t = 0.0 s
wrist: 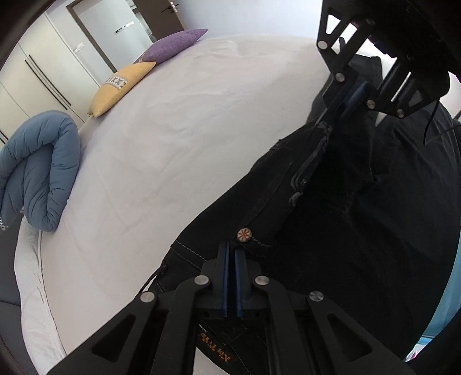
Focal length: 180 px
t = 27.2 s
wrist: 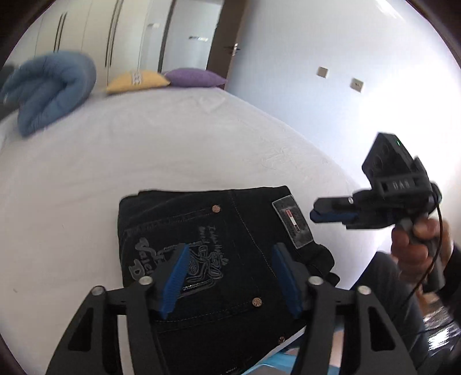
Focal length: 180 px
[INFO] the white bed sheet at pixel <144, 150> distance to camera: 38.4 centimeters
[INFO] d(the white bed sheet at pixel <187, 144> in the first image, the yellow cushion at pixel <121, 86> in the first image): 69.7 centimeters
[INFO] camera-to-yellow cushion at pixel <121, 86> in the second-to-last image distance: 62.6 centimeters
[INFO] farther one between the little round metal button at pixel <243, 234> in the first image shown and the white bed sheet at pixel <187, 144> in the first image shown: The white bed sheet
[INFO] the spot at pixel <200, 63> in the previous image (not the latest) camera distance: 50.9 centimeters
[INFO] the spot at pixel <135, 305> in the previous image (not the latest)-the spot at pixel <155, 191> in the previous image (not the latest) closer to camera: The spot at pixel <135, 305> in the previous image (not the latest)
